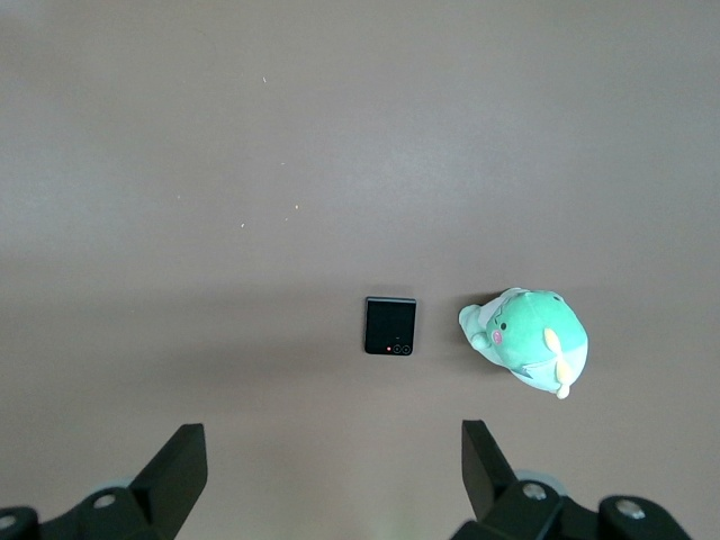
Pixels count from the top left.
Q: Would a coin placed midway between the plush toy and the black phone be on the left of the black phone in the photo?
A: no
Q: Suppose the image is mirrored so that its left and right trade places. Is the plush toy then on the right or left side?
A: left
